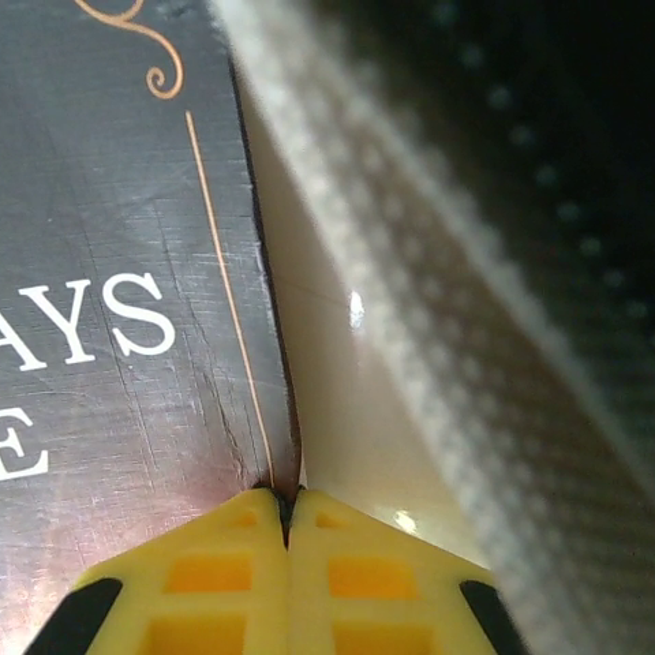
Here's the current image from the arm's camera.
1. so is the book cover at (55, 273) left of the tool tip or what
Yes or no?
Yes
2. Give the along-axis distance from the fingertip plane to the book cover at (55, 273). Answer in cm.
About 0.6 cm
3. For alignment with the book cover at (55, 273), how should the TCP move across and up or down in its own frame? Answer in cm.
Left 3.6 cm, then up 4.3 cm
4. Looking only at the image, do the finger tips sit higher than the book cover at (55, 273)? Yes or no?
No
